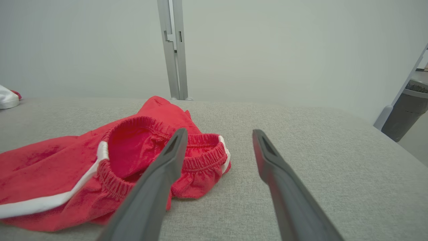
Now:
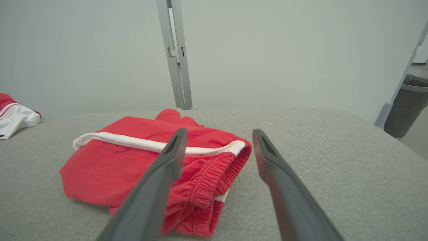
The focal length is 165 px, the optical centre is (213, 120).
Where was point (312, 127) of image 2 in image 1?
[315, 128]
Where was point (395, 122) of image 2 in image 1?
[392, 126]
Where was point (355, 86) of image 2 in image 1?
[357, 87]
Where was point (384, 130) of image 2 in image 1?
[380, 133]
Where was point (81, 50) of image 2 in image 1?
[69, 27]
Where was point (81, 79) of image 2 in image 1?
[68, 59]
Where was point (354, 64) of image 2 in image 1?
[359, 64]
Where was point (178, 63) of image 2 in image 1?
[175, 51]
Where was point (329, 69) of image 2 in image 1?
[333, 67]
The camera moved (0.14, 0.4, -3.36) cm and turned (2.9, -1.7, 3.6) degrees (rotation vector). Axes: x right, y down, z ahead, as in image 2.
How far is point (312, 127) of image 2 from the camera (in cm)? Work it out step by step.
Match in image 1: (315, 128)
Lens distortion: small
Corrected for the turn = (315, 128) rotated by (-2.9, 1.7, -3.6) degrees = (323, 130)
Parallax in x = 323 - 312 = 11 px
Pixels from centre = 323 - 213 = 110 px
Depth = (focal length · move right - pixels from centre · move ahead) / parallax = (165 · 0.14 - 110 · (-3.36)) / 11 = (23.1 - (-369.6)) / 11 = 392.7 / 11 = 35.7 cm
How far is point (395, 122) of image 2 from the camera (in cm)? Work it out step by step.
Match in image 1: (392, 126)
Lens distortion: too large to triangulate
Depth by eye ≈ 82.3 cm
